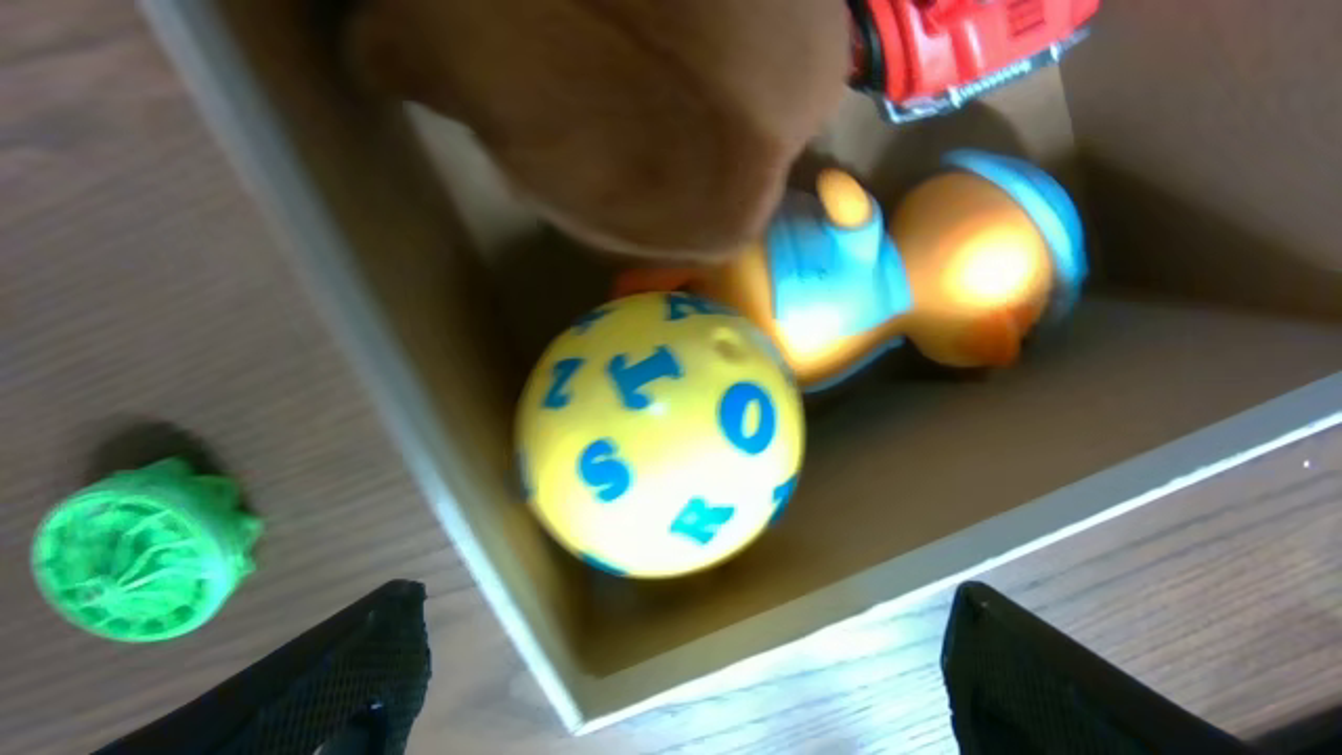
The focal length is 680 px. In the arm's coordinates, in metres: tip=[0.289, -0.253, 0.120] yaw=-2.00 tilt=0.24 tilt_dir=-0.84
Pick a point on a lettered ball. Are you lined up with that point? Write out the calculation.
Lettered ball: pixel (659, 412)
Where the gripper would land: (650, 498)
Error right in the picture ≈ 0.002 m
Error up in the picture ≈ 0.016 m
Picture right, in the arm's axes = (cos(yaw), sin(yaw)) = (cos(-2.00), sin(-2.00)) = (-0.416, -0.909)
Picture up, in the arm's axes = (-sin(yaw), cos(yaw)) = (0.909, -0.416)
Move = error right * picture right + error up * picture up = 0.002 * (-0.416, -0.909) + 0.016 * (0.909, -0.416) = (0.014, -0.008) m
Target = tip + move = (0.289, -0.253) + (0.014, -0.008) = (0.303, -0.261) m
Length of the move = sqrt(0.014^2 + (-0.008)^2) = 0.016 m
Lined up (within 0.02 m)? 0.016 < 0.02, so yes
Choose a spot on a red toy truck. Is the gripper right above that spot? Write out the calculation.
Red toy truck: pixel (938, 49)
Where the gripper would land: (650, 498)
Error right in the picture ≈ 0.068 m
Error up in the picture ≈ 0.093 m
Picture right, in the arm's axes = (cos(yaw), sin(yaw)) = (cos(-2.00), sin(-2.00)) = (-0.416, -0.909)
Picture up, in the arm's axes = (-sin(yaw), cos(yaw)) = (0.909, -0.416)
Move = error right * picture right + error up * picture up = 0.068 * (-0.416, -0.909) + 0.093 * (0.909, -0.416) = (0.056, -0.101) m
Target = tip + move = (0.289, -0.253) + (0.056, -0.101) = (0.345, -0.354) m
Length of the move = sqrt(0.056^2 + (-0.101)^2) = 0.115 m
Lined up (within 0.02 m)? 0.115 >= 0.02, so no
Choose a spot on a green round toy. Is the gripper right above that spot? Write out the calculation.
Green round toy: pixel (141, 544)
Where the gripper would land: (650, 498)
Error right in the picture ≈ -0.141 m
Error up in the picture ≈ -0.037 m
Picture right, in the arm's axes = (cos(yaw), sin(yaw)) = (cos(-2.00), sin(-2.00)) = (-0.416, -0.909)
Picture up, in the arm's axes = (-sin(yaw), cos(yaw)) = (0.909, -0.416)
Move = error right * picture right + error up * picture up = -0.141 * (-0.416, -0.909) + (-0.037) * (0.909, -0.416) = (0.025, 0.144) m
Target = tip + move = (0.289, -0.253) + (0.025, 0.144) = (0.314, -0.109) m
Length of the move = sqrt(0.025^2 + 0.144^2) = 0.146 m
Lined up (within 0.02 m)? 0.146 >= 0.02, so no
